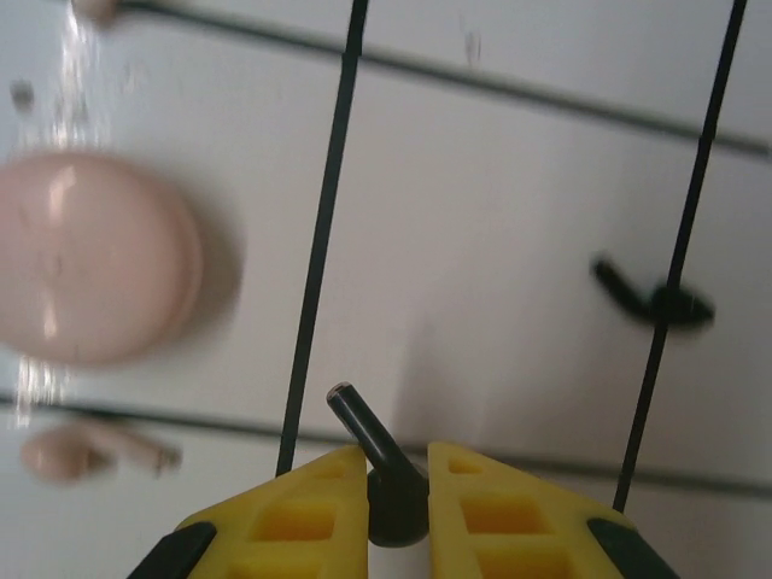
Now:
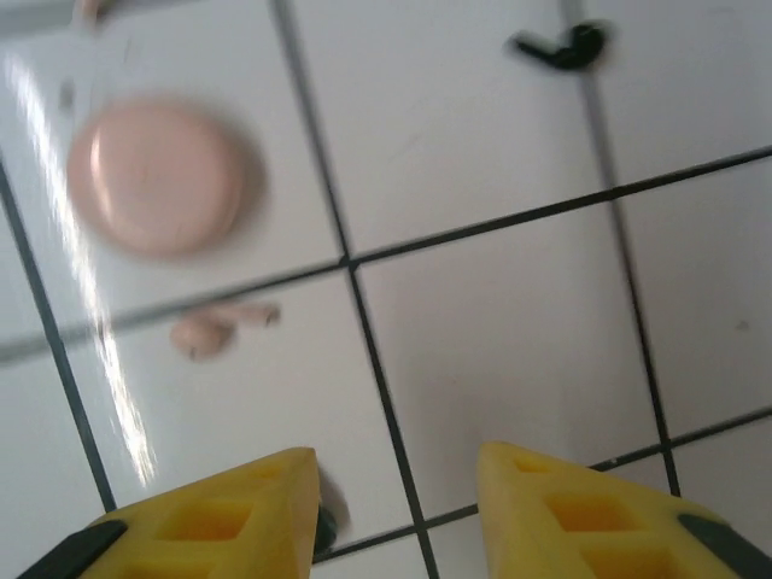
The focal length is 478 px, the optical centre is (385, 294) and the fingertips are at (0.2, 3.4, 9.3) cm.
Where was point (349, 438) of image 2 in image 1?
out of view
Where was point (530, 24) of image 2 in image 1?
[623, 253]
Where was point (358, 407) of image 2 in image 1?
out of view
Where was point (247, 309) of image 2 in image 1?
[137, 443]
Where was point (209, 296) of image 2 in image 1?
[93, 408]
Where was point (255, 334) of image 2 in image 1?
[134, 475]
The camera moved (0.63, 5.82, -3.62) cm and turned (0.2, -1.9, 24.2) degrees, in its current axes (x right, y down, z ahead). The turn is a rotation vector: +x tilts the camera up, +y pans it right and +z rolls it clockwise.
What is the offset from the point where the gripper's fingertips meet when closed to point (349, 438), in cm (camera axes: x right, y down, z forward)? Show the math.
Match in image 1: out of view, so can't triangulate
Depth ≈ 16.9 cm
Right of the camera = (x - centre x) × depth / focal length = (349 - 385) × 16.9 / 478 = -1.3 cm
Down from the camera = (y - centre y) × depth / focal length = (438 - 294) × 16.9 / 478 = 5.1 cm
From the fingertips = (right, down, depth) - fingertips = (-1.3, 5.1, 16.9) - (0.2, 3.4, 9.3) = (-1.5, 1.7, 7.6) cm
Between the fingers? no
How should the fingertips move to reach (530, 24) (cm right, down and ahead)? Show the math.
Match in image 1: (623, 253)
Lens distortion: small
Without the rotation = (623, 253) rotated by (-0.2, 1.9, -24.2) degrees = (604, 155)
Parallax in y = 155 - 24 = 131 px
Pixels from centre = 155 - 294 = -139 px
Depth = (focal length × move down - pixels from centre × move ahead) / parallax = (478 × 5.82 - (-139) × (-3.62)) / 131 = (2781.96 - 503.18) / 131 = 2278.78 / 131 = 17.4 cm
Right of the camera = (x - centre x) × depth / focal length = (530 - 385) × 17.4 / 478 = 5.3 cm
Down from the camera = (y - centre y) × depth / focal length = (24 - 294) × 17.4 / 478 = -9.8 cm
From the fingertips = (right, down, depth) - fingertips = (5.3, -9.8, 17.4) - (0.2, 3.4, 9.3) = (5.1, -13.2, 8.1) cm
Between the fingers? no
